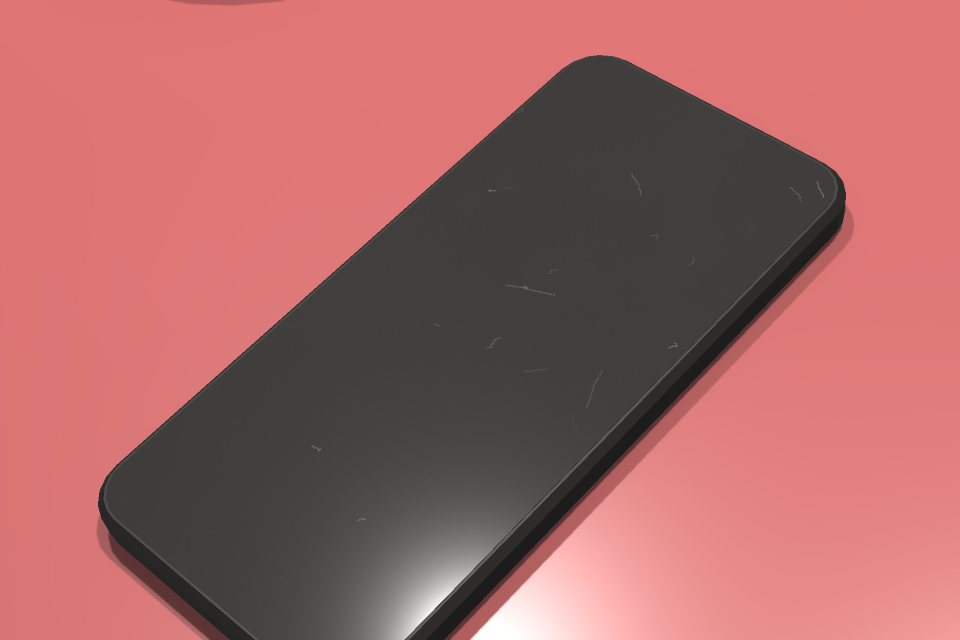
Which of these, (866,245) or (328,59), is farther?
(328,59)

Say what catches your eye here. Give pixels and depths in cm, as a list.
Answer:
- phone (472, 365): 31.7 cm

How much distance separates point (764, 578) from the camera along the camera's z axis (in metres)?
0.29

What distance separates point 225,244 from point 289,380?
0.05 meters

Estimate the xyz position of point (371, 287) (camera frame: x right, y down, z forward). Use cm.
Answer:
(-2.1, -0.6, 33.2)

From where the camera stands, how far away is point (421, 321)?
32.5 centimetres

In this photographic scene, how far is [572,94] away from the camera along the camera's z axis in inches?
14.03

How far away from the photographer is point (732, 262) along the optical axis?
324mm

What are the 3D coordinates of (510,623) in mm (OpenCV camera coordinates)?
(5, 51, 293)

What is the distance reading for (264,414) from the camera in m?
0.32

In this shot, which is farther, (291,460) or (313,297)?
(313,297)

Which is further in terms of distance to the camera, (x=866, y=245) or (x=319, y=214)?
(x=319, y=214)

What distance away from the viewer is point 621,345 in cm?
31.6

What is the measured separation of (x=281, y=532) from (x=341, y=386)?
0.104 ft

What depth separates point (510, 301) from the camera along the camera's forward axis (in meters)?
0.33

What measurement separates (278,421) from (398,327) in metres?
0.03

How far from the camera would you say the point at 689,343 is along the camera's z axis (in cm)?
31.4
